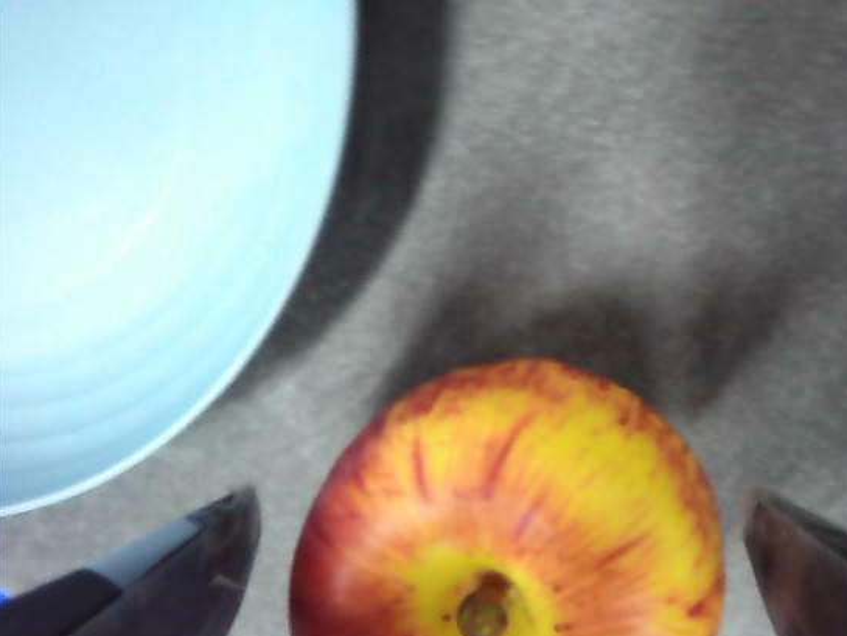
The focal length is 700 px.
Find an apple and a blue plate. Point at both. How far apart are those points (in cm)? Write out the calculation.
Apple: pixel (510, 545), depth ≈ 9.6 cm
Blue plate: pixel (139, 218), depth ≈ 15.1 cm
Offset across the image ≈ 9.7 cm
Depth offset = 15.1 − 9.6 = 5.5 cm
Total distance = √(offset across the image² + depth offset²) = √(9.7² + 5.5²) = 11.2 cm
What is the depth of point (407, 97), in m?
0.144
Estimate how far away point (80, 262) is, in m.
0.154
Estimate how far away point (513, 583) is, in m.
0.100
